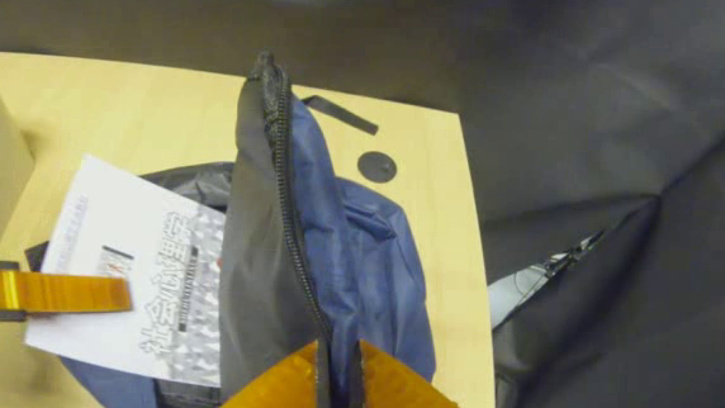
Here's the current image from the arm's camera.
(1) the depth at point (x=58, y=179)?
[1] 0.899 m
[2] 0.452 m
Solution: [2] 0.452 m
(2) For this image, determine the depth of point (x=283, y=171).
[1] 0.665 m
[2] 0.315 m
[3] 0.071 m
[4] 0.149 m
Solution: [4] 0.149 m
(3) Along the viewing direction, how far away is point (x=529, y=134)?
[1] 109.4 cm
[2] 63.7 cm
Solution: [2] 63.7 cm
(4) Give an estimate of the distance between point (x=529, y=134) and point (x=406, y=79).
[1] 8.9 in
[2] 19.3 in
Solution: [1] 8.9 in
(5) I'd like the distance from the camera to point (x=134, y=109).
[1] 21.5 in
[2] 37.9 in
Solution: [1] 21.5 in
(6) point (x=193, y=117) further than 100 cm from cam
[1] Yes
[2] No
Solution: [2] No
